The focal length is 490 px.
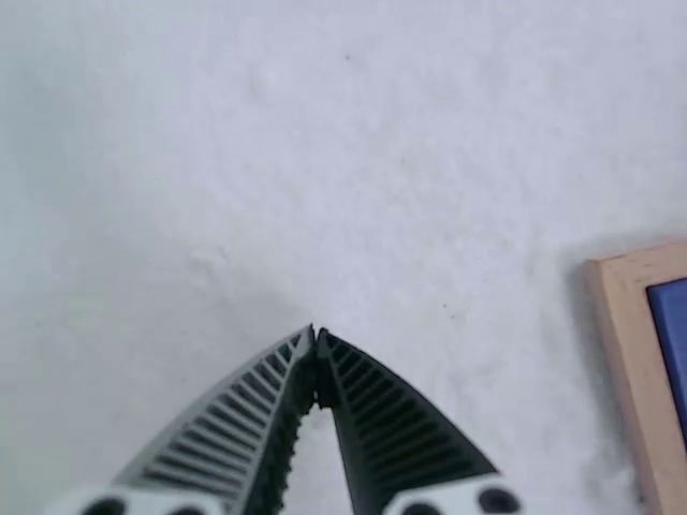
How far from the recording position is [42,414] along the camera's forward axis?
0.467 feet

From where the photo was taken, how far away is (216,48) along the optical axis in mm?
130

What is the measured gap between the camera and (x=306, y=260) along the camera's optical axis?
5.16 inches

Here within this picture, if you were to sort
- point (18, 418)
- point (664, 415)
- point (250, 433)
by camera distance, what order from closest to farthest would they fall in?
point (250, 433) → point (664, 415) → point (18, 418)

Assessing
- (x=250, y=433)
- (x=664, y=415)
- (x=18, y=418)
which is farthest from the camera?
(x=18, y=418)

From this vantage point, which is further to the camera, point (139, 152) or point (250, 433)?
point (139, 152)

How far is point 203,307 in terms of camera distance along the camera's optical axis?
0.14 meters

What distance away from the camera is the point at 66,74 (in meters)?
0.13

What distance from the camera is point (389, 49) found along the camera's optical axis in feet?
0.41

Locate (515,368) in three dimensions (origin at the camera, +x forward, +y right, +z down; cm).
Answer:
(12.8, 4.8, 3.1)

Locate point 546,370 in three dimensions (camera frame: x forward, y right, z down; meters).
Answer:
(0.127, 0.056, 0.031)

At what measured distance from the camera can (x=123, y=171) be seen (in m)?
0.13

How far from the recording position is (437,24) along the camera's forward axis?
125 millimetres

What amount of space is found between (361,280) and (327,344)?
0.067ft

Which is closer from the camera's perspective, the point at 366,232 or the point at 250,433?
the point at 250,433

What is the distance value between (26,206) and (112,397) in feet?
0.19

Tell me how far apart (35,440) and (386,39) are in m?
0.15

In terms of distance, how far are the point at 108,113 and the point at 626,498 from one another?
0.17m

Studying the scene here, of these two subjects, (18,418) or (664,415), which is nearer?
(664,415)

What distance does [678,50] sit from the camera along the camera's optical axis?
12.1 cm

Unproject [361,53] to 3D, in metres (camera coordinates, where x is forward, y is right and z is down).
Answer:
(0.127, 0.007, -0.051)

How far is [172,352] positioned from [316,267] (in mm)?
47
